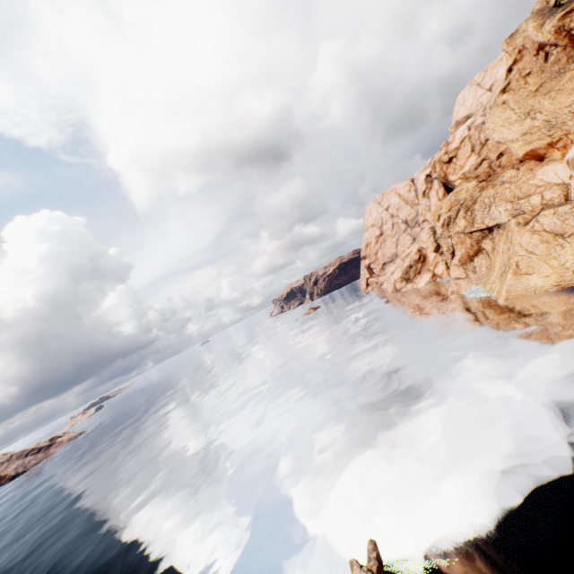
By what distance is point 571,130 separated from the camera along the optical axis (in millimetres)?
32000

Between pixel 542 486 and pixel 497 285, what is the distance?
100 ft

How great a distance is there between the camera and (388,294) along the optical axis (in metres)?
73.2

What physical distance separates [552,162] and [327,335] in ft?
148

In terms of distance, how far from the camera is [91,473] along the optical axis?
52594 mm

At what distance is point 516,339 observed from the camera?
25.5 meters

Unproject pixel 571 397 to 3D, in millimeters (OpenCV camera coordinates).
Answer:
(16759, 6519, 16891)

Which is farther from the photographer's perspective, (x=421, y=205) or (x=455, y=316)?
(x=421, y=205)

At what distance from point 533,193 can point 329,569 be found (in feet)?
151

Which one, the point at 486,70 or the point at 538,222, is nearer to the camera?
the point at 538,222

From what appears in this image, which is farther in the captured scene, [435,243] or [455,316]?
[435,243]

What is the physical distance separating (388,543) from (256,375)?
48740mm

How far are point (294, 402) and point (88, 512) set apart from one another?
1162 inches

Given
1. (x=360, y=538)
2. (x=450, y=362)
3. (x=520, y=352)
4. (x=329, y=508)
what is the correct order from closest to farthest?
(x=360, y=538) → (x=329, y=508) → (x=520, y=352) → (x=450, y=362)

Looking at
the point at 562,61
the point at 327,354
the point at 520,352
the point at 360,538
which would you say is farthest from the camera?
the point at 327,354

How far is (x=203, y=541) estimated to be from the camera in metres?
20.9

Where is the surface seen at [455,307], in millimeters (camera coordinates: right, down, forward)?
(23877, 2865, 40750)

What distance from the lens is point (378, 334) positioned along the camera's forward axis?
46375 mm

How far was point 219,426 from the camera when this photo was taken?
4244cm

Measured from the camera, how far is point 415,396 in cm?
2477

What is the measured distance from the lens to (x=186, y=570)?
18984 mm

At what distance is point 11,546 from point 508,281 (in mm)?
72964

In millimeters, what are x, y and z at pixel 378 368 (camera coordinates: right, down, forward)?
(10854, 9677, 34219)
